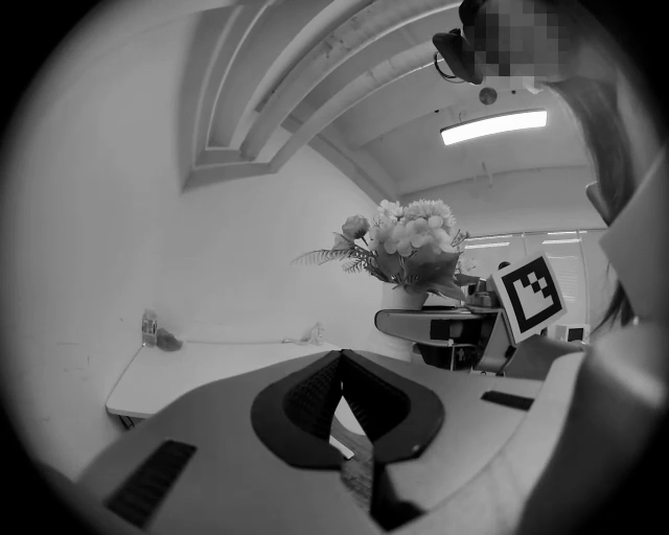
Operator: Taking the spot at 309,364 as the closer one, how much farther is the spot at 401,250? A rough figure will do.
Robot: Approximately 86 mm
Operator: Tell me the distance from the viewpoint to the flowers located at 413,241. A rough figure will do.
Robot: Approximately 161 mm
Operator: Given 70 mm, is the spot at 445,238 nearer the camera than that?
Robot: Nope
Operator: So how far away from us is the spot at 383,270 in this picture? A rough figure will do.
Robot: Approximately 191 mm
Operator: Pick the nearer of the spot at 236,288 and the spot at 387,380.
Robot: The spot at 387,380
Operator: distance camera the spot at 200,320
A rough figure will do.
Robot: Approximately 716 mm
